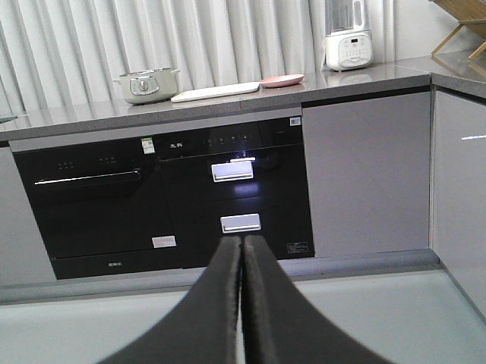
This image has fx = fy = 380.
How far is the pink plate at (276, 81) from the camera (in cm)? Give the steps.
Real size ≈ 17.5 cm
Edges: (260, 83), (302, 78)
Size in the image = √((302 − 260)² + (83 − 78)²) = 42 px
Depth = focal length × real size ÷ size in the image = 380 × 17.5 ÷ 42 = 158.3 cm
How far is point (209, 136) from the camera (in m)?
1.473
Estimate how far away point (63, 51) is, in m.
2.026
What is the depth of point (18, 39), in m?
2.047
